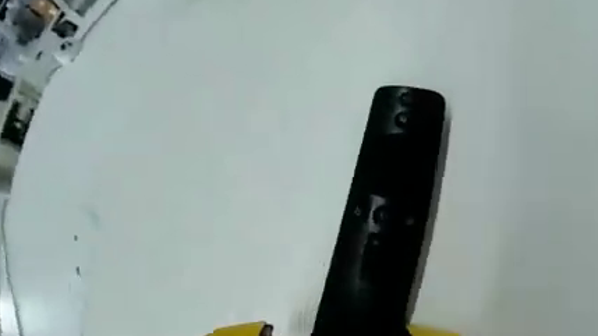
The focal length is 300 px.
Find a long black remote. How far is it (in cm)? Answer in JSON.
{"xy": [378, 239], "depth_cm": 12.2}
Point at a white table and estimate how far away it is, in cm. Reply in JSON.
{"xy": [158, 169], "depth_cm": 19.0}
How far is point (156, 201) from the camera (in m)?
0.182
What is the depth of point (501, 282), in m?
0.116
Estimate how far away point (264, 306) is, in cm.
14.1
